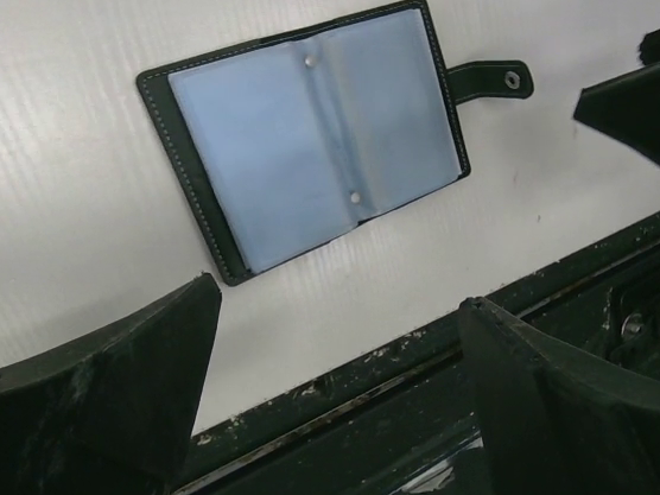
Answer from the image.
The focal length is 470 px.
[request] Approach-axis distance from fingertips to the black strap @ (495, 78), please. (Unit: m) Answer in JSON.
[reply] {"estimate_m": 0.157}
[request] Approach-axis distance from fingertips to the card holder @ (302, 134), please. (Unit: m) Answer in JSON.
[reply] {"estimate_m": 0.108}
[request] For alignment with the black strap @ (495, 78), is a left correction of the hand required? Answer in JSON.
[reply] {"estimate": false}
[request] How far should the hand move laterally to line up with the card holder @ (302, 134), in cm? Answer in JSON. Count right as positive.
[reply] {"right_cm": -1.9}
